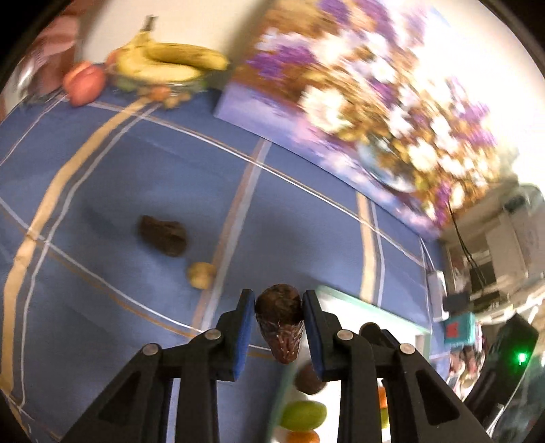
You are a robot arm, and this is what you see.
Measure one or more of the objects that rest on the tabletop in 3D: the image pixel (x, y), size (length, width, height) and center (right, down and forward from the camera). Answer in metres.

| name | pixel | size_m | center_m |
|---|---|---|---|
| dark brown dried fruit | [169, 237] | [0.052, 0.027, 0.028] | [-0.102, 0.013, 0.174] |

